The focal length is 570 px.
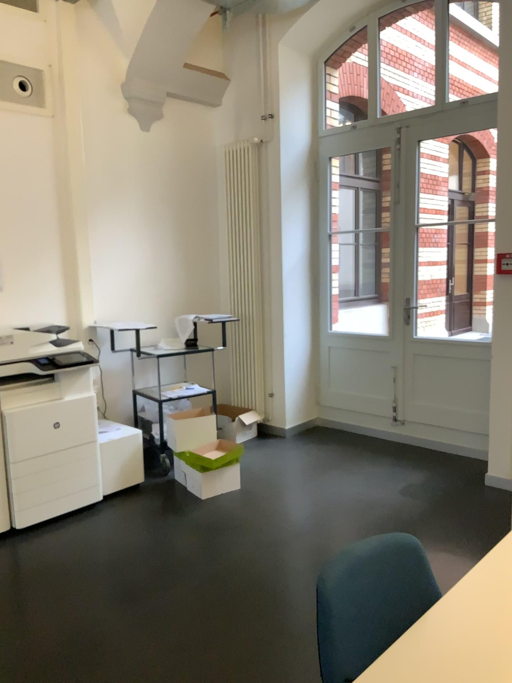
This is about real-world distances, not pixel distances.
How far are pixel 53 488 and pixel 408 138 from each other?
3.64 metres

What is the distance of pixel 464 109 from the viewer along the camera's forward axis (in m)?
4.19

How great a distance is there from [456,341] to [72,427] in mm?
2921

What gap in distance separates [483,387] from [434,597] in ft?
10.4

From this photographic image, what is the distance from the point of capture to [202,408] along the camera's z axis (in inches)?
175

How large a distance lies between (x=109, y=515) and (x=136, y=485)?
470 mm

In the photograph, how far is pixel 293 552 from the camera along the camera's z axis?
3.05 m

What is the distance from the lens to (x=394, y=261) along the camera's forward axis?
186 inches

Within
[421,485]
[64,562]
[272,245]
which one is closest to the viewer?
[64,562]

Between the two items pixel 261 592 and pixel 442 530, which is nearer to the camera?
pixel 261 592

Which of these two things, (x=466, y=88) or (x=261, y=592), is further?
(x=466, y=88)

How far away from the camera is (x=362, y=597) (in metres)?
1.30

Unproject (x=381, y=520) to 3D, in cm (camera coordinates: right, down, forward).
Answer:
(75, 111, 341)

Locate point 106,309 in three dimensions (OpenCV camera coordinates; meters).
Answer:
(-1.20, -0.20, 4.62)

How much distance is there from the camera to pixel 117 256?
4.67 m

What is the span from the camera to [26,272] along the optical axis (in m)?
4.09

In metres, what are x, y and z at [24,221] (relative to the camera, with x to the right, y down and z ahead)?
(-1.64, -0.80, 4.05)

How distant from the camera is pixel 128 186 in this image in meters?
4.72

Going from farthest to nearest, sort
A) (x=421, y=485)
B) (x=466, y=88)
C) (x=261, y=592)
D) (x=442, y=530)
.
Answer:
1. (x=466, y=88)
2. (x=421, y=485)
3. (x=442, y=530)
4. (x=261, y=592)

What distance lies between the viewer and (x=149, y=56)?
4430 mm

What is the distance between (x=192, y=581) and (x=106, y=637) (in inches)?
20.1

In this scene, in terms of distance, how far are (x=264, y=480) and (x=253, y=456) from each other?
1.83 ft

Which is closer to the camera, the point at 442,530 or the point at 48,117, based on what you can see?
the point at 442,530
